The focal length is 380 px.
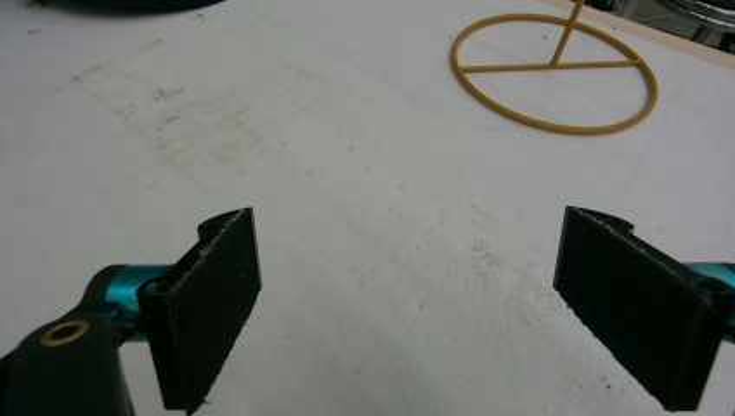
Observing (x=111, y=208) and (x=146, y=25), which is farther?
(x=146, y=25)

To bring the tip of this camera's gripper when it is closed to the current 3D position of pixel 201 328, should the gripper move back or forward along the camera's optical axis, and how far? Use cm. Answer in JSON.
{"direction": "back", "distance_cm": 4.1}

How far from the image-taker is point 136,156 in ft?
0.771

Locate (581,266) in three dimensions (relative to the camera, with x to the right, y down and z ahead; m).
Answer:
(0.054, 0.015, 0.094)

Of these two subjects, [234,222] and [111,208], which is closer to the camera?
[234,222]

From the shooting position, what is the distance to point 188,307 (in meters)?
0.067

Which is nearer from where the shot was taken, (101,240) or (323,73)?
(101,240)

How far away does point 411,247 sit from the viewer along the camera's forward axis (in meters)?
0.200

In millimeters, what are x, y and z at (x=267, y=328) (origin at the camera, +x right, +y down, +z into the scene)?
(-45, 56, 173)

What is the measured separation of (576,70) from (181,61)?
31.6 centimetres

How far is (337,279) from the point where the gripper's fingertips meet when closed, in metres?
0.084

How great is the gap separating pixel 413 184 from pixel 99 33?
305 millimetres

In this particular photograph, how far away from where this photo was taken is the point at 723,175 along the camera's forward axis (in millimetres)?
235

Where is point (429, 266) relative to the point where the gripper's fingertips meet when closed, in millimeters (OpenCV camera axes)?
(23, 23, 81)

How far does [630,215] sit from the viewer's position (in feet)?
0.704

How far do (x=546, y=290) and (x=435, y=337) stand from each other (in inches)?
2.45

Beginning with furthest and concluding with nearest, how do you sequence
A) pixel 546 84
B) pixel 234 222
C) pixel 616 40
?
pixel 616 40 > pixel 546 84 > pixel 234 222

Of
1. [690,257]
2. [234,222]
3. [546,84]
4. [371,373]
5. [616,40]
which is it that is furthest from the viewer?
[616,40]

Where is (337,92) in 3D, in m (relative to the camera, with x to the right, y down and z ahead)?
(-0.022, -0.085, 0.278)

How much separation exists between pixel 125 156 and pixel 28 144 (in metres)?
0.067

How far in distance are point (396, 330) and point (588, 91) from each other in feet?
0.787

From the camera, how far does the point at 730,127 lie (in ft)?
0.862

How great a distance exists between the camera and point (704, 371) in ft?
0.214

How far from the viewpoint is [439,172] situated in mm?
232

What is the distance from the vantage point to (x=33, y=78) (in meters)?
0.281

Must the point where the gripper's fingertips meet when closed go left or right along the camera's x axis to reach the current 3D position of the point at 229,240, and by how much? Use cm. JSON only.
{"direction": "left", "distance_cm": 3.9}

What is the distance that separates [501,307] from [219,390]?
13.2 centimetres
